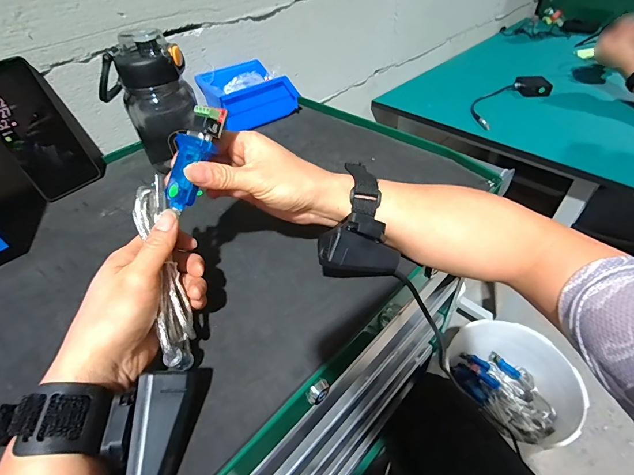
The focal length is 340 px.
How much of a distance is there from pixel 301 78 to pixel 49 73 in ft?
1.445

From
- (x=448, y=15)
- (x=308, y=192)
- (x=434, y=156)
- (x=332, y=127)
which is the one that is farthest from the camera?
(x=448, y=15)

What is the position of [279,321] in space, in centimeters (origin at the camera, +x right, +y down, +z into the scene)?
(-3.3, 7.5, 30.6)

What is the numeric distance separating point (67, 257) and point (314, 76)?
59.4 centimetres

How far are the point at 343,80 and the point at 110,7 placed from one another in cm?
51.5

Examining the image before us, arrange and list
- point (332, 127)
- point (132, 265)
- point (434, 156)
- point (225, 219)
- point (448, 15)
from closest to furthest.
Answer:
1. point (132, 265)
2. point (225, 219)
3. point (434, 156)
4. point (332, 127)
5. point (448, 15)

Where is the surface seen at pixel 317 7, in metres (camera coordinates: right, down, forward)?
(0.001, -0.458, 0.679)

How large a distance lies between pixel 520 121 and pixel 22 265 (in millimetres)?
981

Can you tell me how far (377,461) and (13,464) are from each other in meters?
0.989

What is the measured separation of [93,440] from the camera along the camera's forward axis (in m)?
0.195

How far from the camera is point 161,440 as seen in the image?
0.684 feet

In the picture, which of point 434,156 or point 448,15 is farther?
point 448,15

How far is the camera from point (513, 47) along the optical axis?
1208 millimetres

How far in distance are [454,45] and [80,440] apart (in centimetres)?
131.4

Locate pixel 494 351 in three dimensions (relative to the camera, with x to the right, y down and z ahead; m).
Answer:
(0.521, 0.336, 1.004)

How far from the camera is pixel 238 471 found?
255 millimetres

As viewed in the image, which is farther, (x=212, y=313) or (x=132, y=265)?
(x=212, y=313)

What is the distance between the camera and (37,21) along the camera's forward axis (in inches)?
15.95

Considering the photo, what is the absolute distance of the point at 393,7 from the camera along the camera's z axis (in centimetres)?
84.1

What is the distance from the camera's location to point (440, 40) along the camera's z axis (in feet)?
3.487

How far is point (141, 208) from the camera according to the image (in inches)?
10.81

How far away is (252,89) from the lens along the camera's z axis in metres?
0.532

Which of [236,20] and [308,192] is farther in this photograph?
[236,20]
